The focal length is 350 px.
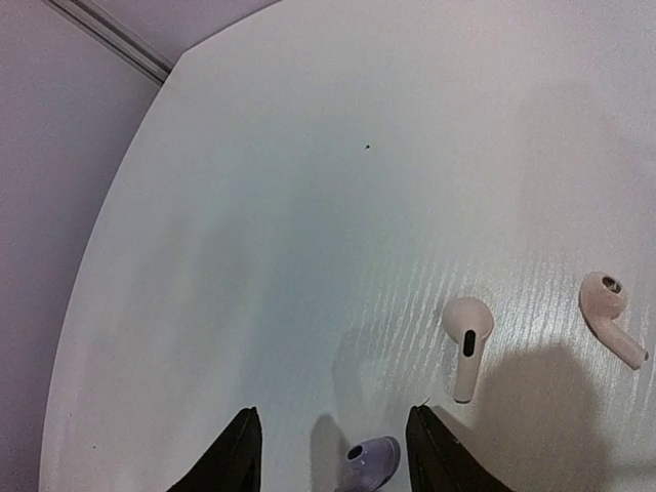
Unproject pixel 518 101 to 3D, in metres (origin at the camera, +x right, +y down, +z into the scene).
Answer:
(0.079, -0.060, 0.124)

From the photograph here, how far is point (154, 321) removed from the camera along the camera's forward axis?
208 millimetres

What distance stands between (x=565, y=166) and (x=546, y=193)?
0.013 meters

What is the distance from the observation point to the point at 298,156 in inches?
7.26

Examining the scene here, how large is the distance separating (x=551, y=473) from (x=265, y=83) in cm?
27.3

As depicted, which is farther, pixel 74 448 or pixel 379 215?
pixel 74 448

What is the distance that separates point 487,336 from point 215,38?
1.387 feet

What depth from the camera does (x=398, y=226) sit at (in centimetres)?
13.6

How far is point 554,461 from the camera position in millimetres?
75

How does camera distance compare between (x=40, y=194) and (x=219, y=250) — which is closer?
(x=219, y=250)

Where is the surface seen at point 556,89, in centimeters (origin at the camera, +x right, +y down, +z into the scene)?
(9.5, -6.5, 11.5)

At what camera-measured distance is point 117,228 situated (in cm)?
30.5

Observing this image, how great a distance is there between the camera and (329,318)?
138mm

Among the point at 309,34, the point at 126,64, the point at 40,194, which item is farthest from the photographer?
the point at 126,64

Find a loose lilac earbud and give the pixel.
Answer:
(371,459)

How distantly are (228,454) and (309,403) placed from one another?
0.212ft

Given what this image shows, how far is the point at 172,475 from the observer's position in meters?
0.153

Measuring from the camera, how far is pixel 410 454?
0.088m
